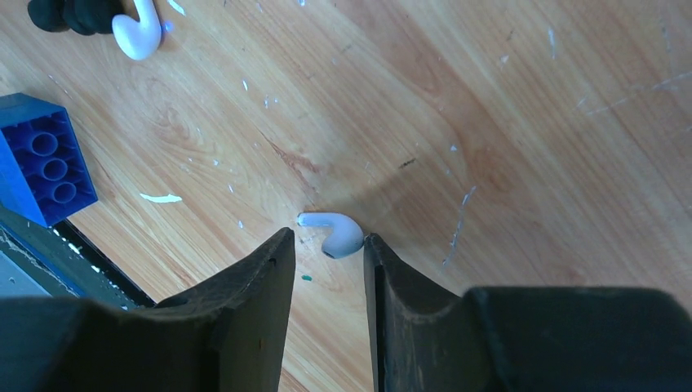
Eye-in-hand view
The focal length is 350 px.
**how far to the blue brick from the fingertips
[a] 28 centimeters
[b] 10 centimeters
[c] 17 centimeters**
c

